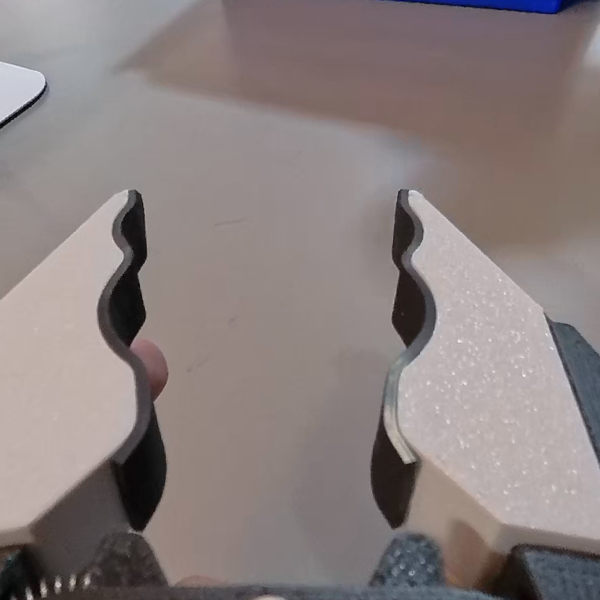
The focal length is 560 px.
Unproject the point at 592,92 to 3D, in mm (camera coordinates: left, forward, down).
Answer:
(-155, 295, -112)

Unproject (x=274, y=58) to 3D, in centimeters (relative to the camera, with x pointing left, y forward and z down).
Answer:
(1.7, 36.2, -16.4)

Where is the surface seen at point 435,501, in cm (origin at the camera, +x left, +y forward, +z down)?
(-1.6, 7.2, 2.4)

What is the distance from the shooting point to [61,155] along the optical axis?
32.8 centimetres

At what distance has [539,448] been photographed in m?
0.07

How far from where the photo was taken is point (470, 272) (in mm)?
104

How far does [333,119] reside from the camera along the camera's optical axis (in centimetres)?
31.1

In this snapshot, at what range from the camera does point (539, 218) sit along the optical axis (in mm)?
248

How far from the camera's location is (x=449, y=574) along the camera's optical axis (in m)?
0.07

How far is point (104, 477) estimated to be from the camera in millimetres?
69

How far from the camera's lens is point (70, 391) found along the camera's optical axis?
7.9cm

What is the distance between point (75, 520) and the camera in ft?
0.22
